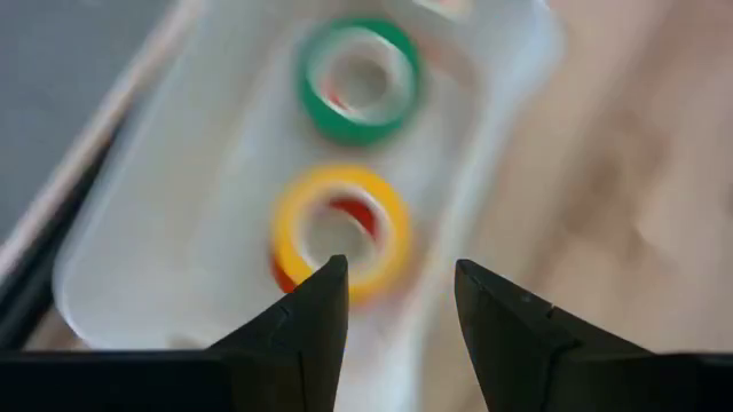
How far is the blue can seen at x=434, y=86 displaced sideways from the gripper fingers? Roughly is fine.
I can't find the blue can in this picture.
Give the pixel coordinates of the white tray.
x=138, y=242
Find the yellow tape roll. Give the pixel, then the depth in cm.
x=340, y=235, 23 centimetres
